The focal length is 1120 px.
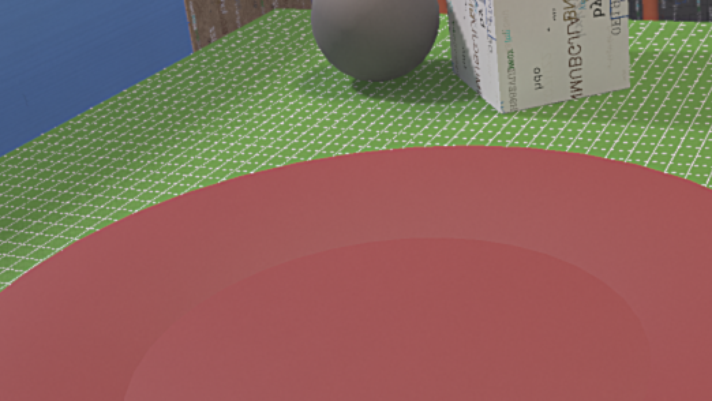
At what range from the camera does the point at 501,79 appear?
515mm

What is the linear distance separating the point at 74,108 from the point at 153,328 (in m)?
0.369

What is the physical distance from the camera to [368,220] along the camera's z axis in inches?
16.47

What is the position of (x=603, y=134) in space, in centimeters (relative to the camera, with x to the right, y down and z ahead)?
(10.9, -2.9, 48.6)

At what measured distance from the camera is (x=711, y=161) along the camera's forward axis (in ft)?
1.465

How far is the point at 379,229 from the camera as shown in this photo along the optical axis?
1.357 feet

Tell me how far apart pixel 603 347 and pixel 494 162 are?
12.2cm

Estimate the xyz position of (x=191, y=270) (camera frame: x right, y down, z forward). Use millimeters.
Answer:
(-57, 24, 397)

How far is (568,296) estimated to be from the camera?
0.357 metres

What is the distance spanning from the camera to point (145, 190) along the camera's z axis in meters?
0.490

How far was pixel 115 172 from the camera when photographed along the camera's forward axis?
1.682 feet

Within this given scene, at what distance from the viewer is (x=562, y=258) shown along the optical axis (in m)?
0.380

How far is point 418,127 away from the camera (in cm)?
52.0

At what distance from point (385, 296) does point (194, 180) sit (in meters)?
0.150

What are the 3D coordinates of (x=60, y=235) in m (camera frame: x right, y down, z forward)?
(-0.117, 0.014, 0.458)
